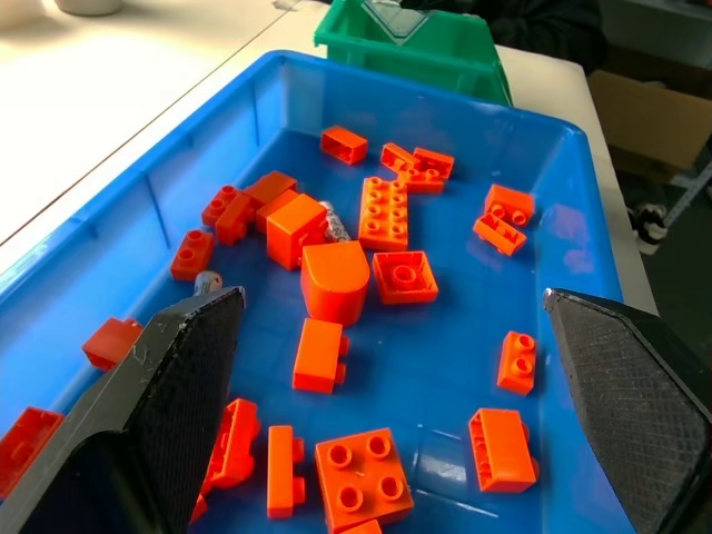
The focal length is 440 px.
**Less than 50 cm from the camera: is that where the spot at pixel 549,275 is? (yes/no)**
Yes

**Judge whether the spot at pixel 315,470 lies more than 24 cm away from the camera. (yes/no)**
No

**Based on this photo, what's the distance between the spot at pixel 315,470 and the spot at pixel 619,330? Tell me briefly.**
It comes to 13.8 cm.

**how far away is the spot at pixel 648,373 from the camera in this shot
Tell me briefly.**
Somewhere near 6.5 cm.

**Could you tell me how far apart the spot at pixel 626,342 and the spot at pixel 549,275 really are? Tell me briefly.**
About 19.6 cm, straight-line.

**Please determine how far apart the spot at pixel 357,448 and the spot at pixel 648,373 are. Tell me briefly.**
Just about 12.1 cm.

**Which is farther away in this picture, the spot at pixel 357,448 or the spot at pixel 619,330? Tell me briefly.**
I'd go with the spot at pixel 357,448.

